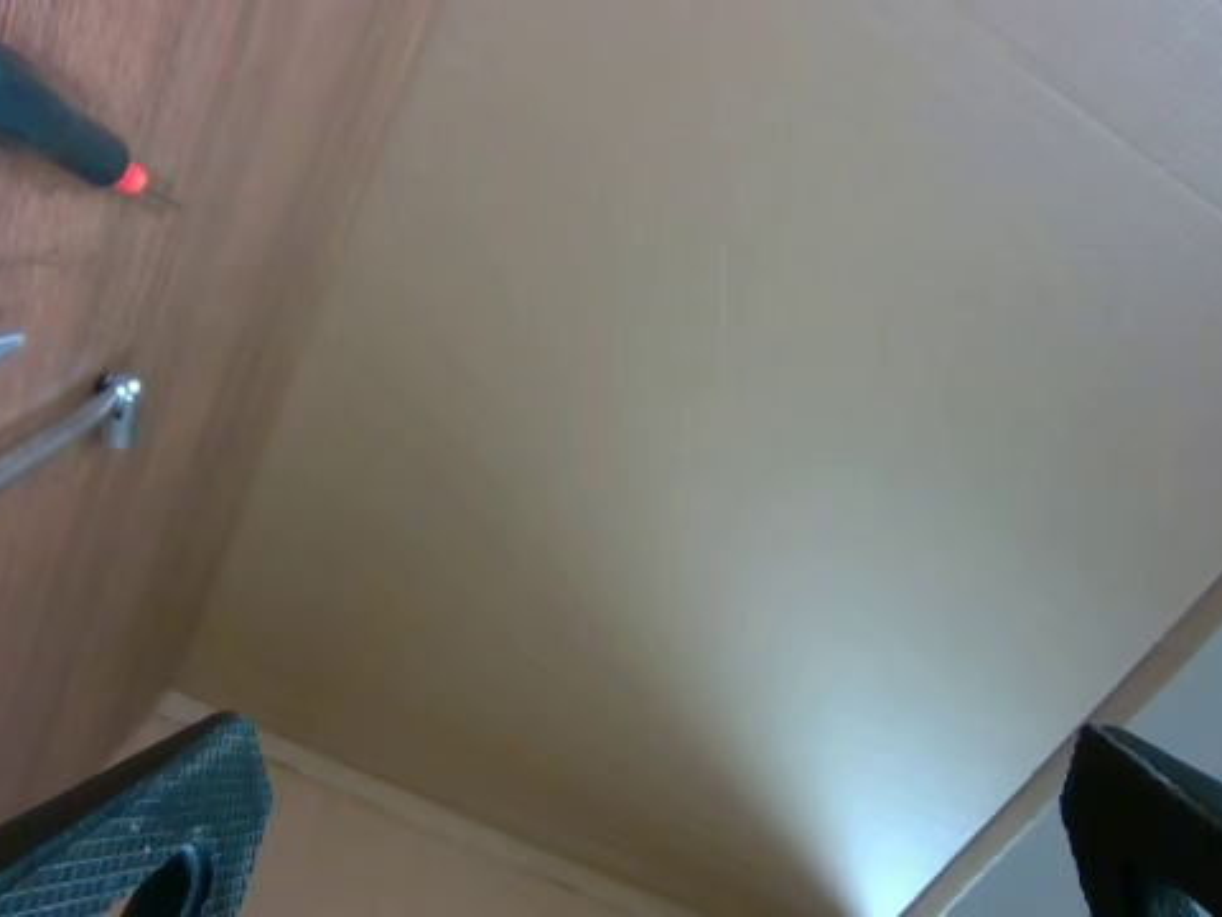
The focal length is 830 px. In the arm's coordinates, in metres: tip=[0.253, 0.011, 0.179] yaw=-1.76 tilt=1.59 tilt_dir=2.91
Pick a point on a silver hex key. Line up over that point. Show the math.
Silver hex key: at (8, 459)
Spot straight below the gripper: left of the image
Gap right in the image ≈ -0.166 m, after correcting for the viewing angle (in raw pixels, the point is right of the landing spot)
Gap up in the image ≈ -0.188 m
Image right, in the arm's axes = (cos(yaw), sin(yaw)) = (cos(-1.76), sin(-1.76)) = (-0.188, -0.982)
Image up, in the arm's axes = (-sin(yaw), cos(yaw)) = (0.982, -0.188)
Move = gap right × image right + gap up × image up = -0.166 × (-0.188, -0.982) + (-0.188) × (0.982, -0.188) = (-0.153, 0.198) m
New position = tip + move = (0.253, 0.011) + (-0.153, 0.198) = (0.100, 0.209) m
Distance to move = √((-0.153)² + 0.198²) = 0.250 m
Lined up to begin with (within 0.02 m)? 0.250 ≥ 0.02, so no
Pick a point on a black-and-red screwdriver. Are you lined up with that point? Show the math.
Black-and-red screwdriver: at (21, 110)
Spot straight below the gripper: left of the image
Gap right in the image ≈ -0.027 m, after correcting for the viewing angle (in raw pixels, the point is right of the landing spot)
Gap up in the image ≈ -0.151 m
Image right, in the arm's axes = (cos(yaw), sin(yaw)) = (cos(-1.76), sin(-1.76)) = (-0.188, -0.982)
Image up, in the arm's axes = (-sin(yaw), cos(yaw)) = (0.982, -0.188)
Move = gap right × image right + gap up × image up = -0.027 × (-0.188, -0.982) + (-0.151) × (0.982, -0.188) = (-0.143, 0.055) m
New position = tip + move = (0.253, 0.011) + (-0.143, 0.055) = (0.110, 0.066) m
Distance to move = √((-0.143)² + 0.055²) = 0.153 m
Lined up (within 0.02 m)? 0.153 ≥ 0.02, so no
